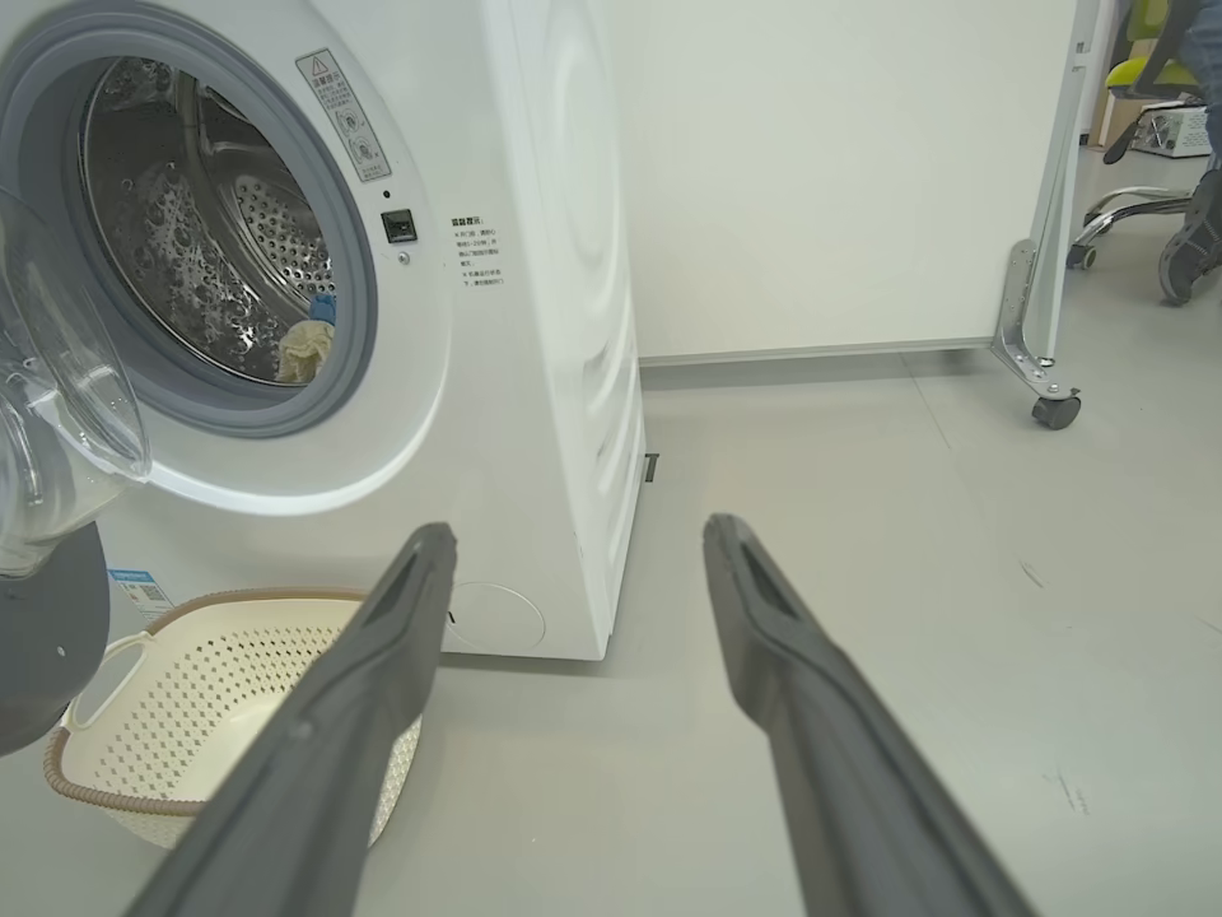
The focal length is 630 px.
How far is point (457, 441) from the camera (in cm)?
50.5
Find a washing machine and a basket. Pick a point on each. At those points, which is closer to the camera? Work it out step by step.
Washing machine: at (313, 170), depth ≈ 41.6 cm
Basket: at (139, 759), depth ≈ 57.5 cm
Compare the depths: 41.6 < 57.5
Answer: washing machine
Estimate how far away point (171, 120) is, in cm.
66.2
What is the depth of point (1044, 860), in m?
0.445
